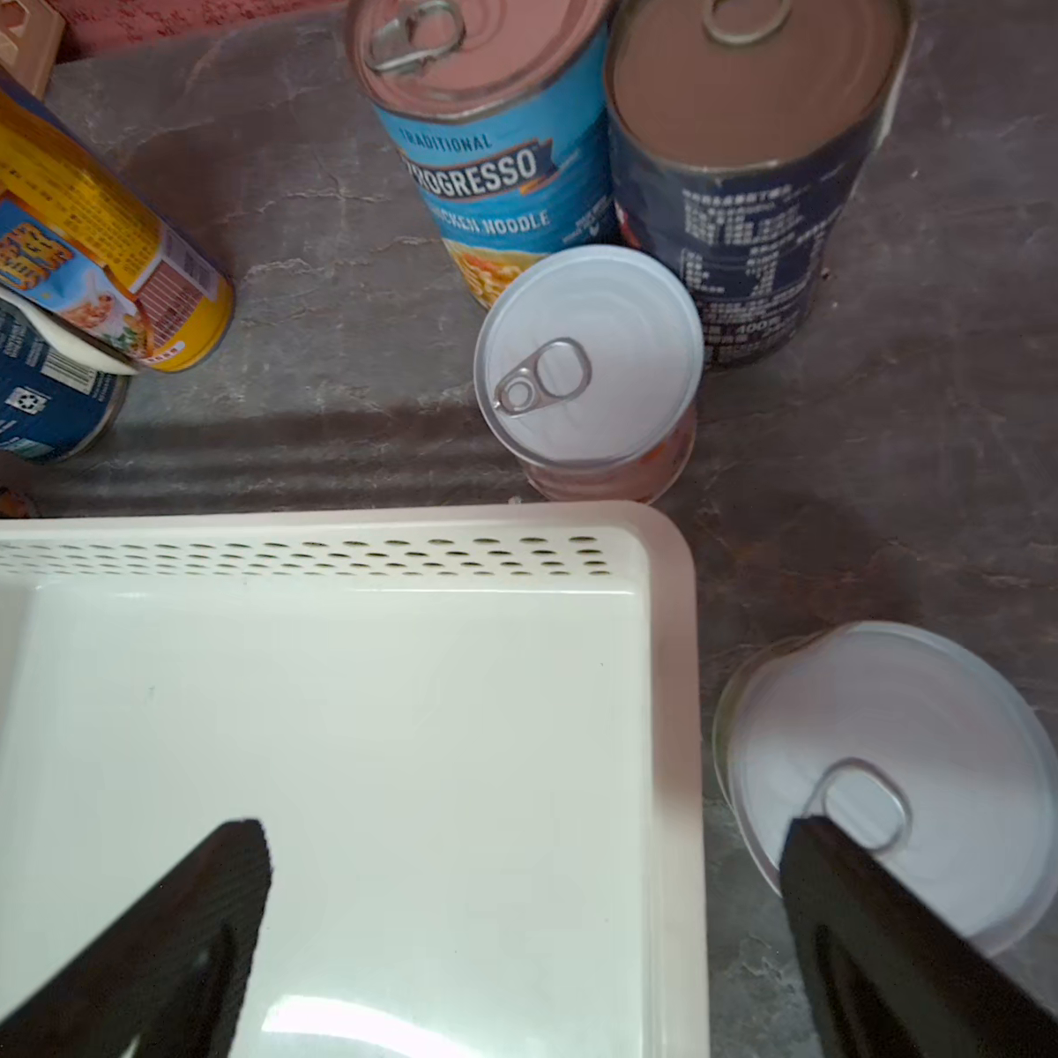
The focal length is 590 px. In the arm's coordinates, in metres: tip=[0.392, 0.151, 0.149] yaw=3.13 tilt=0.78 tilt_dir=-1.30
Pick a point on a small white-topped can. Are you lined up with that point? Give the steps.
Small white-topped can: at (944, 732)
Spot straight below the gripper: (614, 770)
Error right in the picture: about 0.089 m
Error up in the picture: about 0.017 m
Picture right, in the arm's axes = (cos(yaw), sin(yaw)) = (cos(3.13), sin(3.13)) = (-1.000, 0.012)
Picture up, in the arm's axes = (-sin(yaw), cos(yaw)) = (-0.012, -1.000)
Move = error right * picture right + error up * picture up = 0.089 * (-1.000, 0.012) + 0.017 * (-0.012, -1.000) = (-0.089, -0.016) m
New position = tip + move = (0.392, 0.151) + (-0.089, -0.016) = (0.303, 0.135) m
Distance to move = sqrt((-0.089)^2 + (-0.016)^2) = 0.090 m
Lined up (within 0.02 m)? 0.090 >= 0.02, so no
